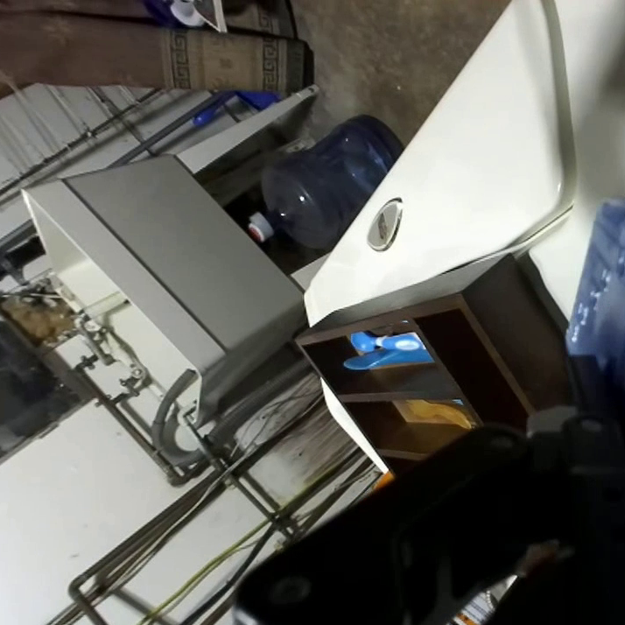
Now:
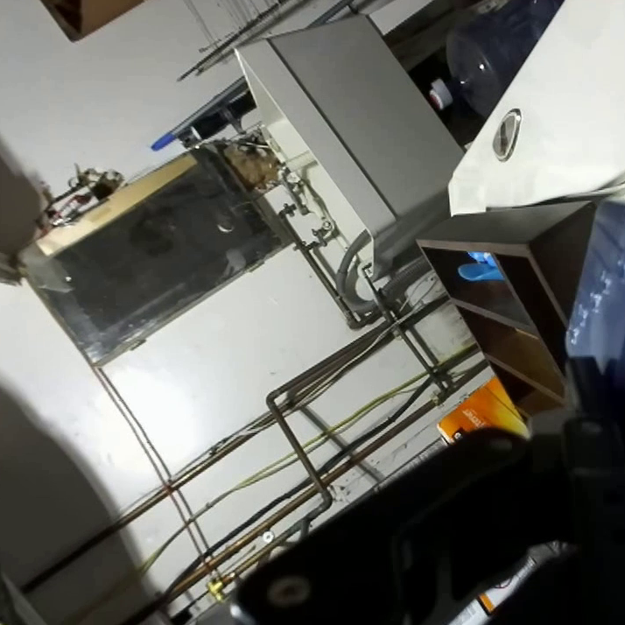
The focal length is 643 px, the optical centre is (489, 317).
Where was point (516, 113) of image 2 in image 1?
[396, 201]
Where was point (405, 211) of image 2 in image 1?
[236, 343]
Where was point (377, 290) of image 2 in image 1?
[203, 437]
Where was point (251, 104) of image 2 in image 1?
[37, 251]
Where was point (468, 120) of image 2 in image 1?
[287, 253]
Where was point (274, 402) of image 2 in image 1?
[79, 590]
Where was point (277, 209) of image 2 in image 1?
[73, 363]
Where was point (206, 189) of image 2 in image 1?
out of view
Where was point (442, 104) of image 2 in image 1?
[263, 236]
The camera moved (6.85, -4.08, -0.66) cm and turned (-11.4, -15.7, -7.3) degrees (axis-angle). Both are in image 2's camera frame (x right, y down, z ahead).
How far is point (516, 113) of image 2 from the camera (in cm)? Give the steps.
Same point in image 1: (396, 201)
Lens distortion: small
With the camera's turn undone = (396, 201) rotated by (11.4, 15.7, 7.3) degrees = (598, 61)
Shift in x = 598 - 516 = 82 px
Pixels from centre = 598 - 489 = 109 px
Depth = (focal length * move right - pixels from centre * move ahead) / shift = (643 * 6.85 - 109 * (-0.66)) / 82 = (4404.55 - (-71.94)) / 82 = 4476.49 / 82 = 54.6 cm
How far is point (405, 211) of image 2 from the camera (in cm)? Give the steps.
Same point in image 1: (236, 343)
Lens distortion: small
With the camera's turn undone = (236, 343) rotated by (11.4, 15.7, 7.3) degrees = (428, 196)
Shift in x = 428 - 405 = 23 px
Pixels from centre = 428 - 489 = -61 px
Depth = (focal length * move right - pixels from centre * move ahead) / shift = (643 * 6.85 - (-61) * (-0.66)) / 23 = (4404.55 - 40.26) / 23 = 4364.29 / 23 = 189.8 cm
